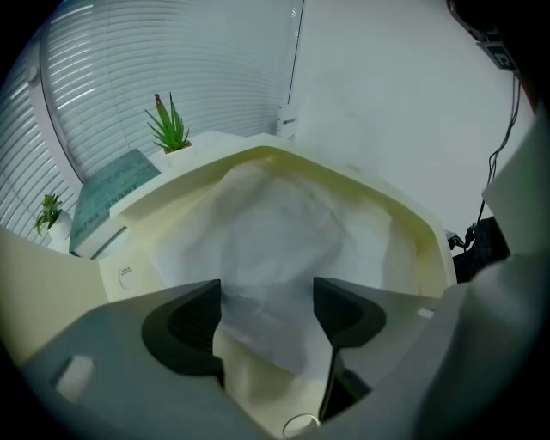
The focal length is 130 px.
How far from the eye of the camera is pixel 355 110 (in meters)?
0.574

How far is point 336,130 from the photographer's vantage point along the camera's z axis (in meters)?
0.713

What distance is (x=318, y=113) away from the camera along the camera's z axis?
27.47 inches

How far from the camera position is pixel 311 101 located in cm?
66.8

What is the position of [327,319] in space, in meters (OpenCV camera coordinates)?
(0.033, 0.063, 0.067)

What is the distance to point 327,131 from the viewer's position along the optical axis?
74.5 centimetres

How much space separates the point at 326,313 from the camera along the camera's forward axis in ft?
0.223

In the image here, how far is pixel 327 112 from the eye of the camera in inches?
26.19

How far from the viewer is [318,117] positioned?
2.350 ft
